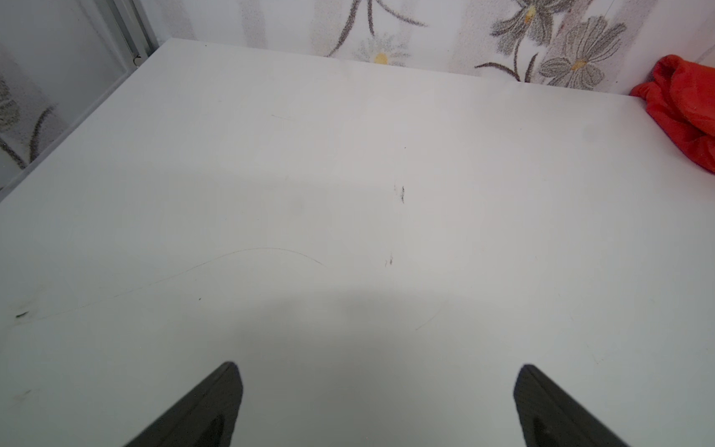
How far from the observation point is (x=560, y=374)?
0.168m

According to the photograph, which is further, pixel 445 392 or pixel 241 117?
pixel 241 117

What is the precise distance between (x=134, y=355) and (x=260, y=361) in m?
0.068

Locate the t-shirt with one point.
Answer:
(712, 118)

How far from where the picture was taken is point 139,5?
361mm

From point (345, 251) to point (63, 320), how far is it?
6.60 inches

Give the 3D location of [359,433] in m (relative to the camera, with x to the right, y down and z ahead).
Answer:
(0.001, 0.104, 0.148)

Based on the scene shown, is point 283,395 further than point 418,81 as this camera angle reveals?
No

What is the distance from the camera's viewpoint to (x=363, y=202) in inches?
9.20

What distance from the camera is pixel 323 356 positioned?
0.542 feet

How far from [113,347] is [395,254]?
17.5cm

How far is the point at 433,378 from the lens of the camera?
163 millimetres

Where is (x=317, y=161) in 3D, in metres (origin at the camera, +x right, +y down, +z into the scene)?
(-0.036, -0.053, 0.258)

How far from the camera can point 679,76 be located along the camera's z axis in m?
0.345

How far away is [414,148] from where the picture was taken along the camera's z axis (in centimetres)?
28.2

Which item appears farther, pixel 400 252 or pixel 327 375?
pixel 400 252

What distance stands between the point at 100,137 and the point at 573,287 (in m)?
0.415

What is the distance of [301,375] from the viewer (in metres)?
0.160
